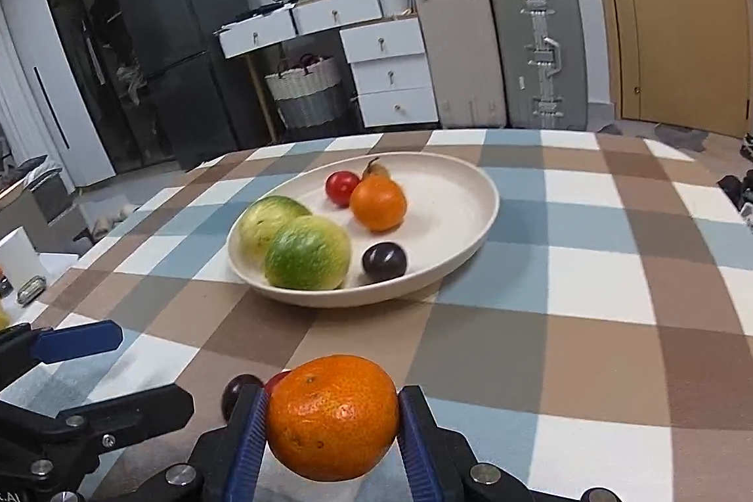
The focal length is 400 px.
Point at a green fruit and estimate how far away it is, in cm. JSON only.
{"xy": [310, 253], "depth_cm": 21.9}
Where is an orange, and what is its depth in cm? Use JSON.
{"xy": [335, 408], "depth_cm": 10.4}
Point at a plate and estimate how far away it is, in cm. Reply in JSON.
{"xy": [451, 200], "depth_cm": 29.9}
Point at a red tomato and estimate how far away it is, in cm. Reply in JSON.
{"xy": [339, 179], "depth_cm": 32.1}
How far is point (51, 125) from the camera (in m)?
2.526
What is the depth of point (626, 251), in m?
0.211
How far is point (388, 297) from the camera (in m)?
0.214
